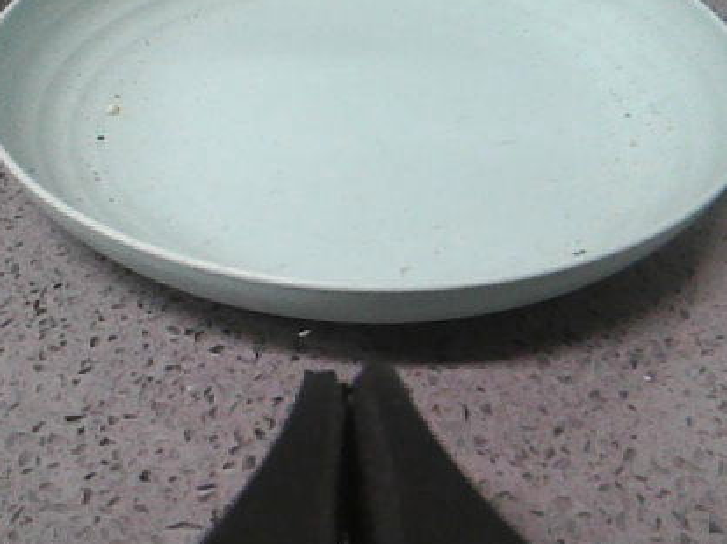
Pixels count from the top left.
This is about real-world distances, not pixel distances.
what is distance between the spot at (327, 458) and the spot at (39, 485)
A rough figure will do. 0.09 m
camera to the spot at (640, 7) longer than camera to the spot at (299, 411)? Reply YES or NO. YES
The spot at (427, 299) — depth? A rough figure will do. 0.16 m
Depth of the spot at (327, 458) from the viewer? A rough figure will do. 0.09 m
